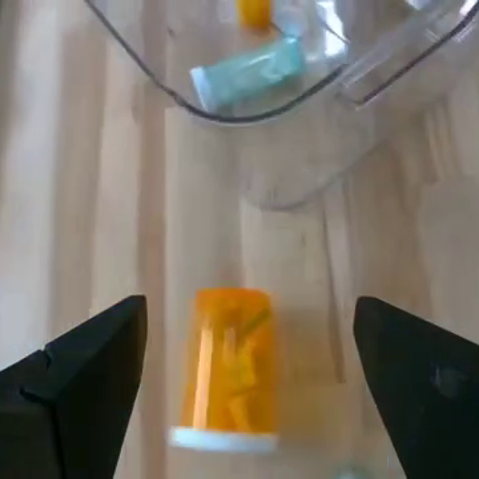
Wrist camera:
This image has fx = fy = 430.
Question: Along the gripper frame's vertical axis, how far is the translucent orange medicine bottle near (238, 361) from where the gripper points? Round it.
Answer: 2 in down

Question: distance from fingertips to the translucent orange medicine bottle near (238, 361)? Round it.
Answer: 3 in

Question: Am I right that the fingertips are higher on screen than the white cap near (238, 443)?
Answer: yes

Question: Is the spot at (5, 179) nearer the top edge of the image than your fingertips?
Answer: yes

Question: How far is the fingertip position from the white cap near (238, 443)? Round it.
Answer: 3 in

